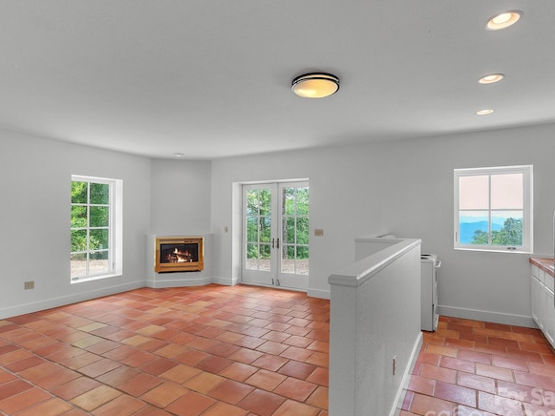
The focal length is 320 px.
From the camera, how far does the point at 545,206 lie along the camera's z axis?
11.9 ft

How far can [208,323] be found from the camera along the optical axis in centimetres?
391

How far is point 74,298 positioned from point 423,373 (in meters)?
4.90

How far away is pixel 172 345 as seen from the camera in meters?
3.26

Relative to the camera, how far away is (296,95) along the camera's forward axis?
9.52 ft

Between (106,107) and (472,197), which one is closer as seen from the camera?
(106,107)

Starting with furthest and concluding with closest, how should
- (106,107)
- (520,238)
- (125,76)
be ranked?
(520,238), (106,107), (125,76)

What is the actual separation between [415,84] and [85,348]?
3.97 meters

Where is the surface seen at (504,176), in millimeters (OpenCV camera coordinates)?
(2952, -414, 4009)

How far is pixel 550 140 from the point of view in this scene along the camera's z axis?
3.63 metres

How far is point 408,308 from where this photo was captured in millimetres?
2613

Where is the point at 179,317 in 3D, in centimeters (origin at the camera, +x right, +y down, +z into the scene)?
(-129, 144, 417)

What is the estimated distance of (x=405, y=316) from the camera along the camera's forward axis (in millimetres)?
2494

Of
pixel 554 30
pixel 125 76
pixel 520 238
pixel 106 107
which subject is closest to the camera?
pixel 554 30

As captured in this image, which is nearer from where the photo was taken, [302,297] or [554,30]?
[554,30]

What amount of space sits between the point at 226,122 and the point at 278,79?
1.35 m

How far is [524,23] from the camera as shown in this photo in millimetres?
1750

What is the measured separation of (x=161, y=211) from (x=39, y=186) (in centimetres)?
202

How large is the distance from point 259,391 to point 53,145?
14.7 feet

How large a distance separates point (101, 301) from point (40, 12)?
438cm

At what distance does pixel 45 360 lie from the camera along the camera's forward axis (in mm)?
2972

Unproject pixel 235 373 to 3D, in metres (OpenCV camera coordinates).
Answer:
(-0.35, 1.41, 2.66)

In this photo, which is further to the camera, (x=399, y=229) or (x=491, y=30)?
(x=399, y=229)
